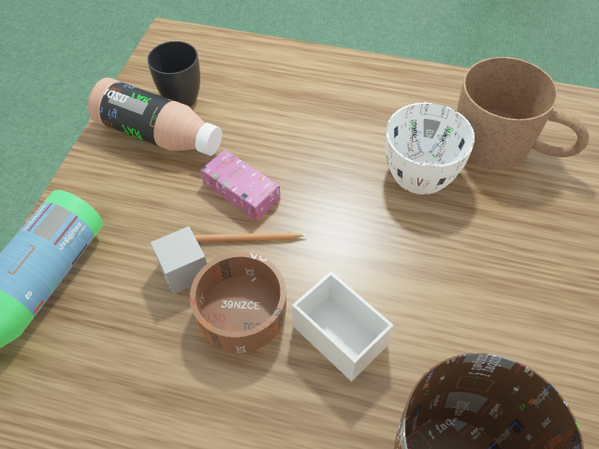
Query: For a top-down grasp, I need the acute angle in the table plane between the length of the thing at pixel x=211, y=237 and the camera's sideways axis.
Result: approx. 2°
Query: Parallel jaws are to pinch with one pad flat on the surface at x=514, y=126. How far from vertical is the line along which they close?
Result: approx. 89°
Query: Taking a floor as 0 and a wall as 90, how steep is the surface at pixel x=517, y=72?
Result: approx. 88°
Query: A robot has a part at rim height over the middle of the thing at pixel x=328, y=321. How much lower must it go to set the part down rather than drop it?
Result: approx. 4cm
